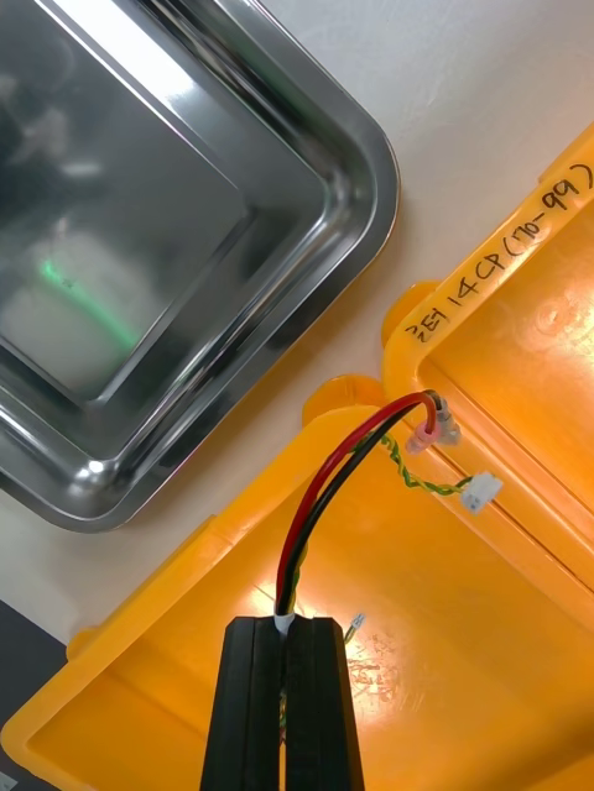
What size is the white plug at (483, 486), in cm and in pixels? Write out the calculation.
Physical size ≈ 1.7 cm
Edge pixels: (464, 506), (494, 476)
Size in the image = √((494 - 464)² + (506 - 476)²) = 42 px
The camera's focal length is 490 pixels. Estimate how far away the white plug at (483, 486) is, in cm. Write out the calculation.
Distance = focal length · physical size / size in the image = 490 · 1.7 / 42 = 19.8 cm
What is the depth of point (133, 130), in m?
0.222
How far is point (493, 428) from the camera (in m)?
0.253
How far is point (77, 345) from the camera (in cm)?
26.0
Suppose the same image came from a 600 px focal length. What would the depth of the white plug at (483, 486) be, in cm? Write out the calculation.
Distance = focal length · physical size / size in the image = 600 · 1.7 / 42 = 24.3 cm
